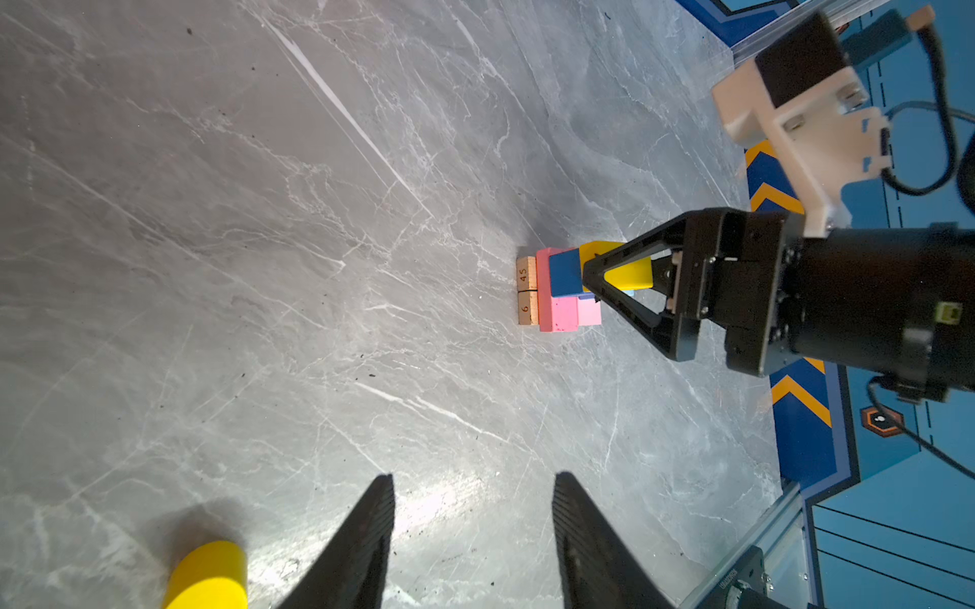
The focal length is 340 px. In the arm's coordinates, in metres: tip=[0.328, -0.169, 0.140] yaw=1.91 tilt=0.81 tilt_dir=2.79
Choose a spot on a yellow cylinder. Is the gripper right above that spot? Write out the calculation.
Yellow cylinder: pixel (208, 575)
Going straight down, the gripper lands at: (350, 417)
Gap right in the picture ≈ -0.060 m
Gap up in the picture ≈ -0.048 m
Picture right, in the arm's axes = (cos(yaw), sin(yaw)) = (cos(1.91), sin(1.91)) = (-0.333, 0.943)
Picture up, in the arm's axes = (-sin(yaw), cos(yaw)) = (-0.943, -0.333)
Move = gap right × picture right + gap up × picture up = -0.060 × (-0.333, 0.943) + (-0.048) × (-0.943, -0.333) = (0.065, -0.041) m
Goal = tip + move = (0.328, -0.169) + (0.065, -0.041) = (0.393, -0.210) m
Distance to move = √(0.065² + (-0.041)²) = 0.077 m
Lined up (within 0.02 m)? 0.077 ≥ 0.02, so no
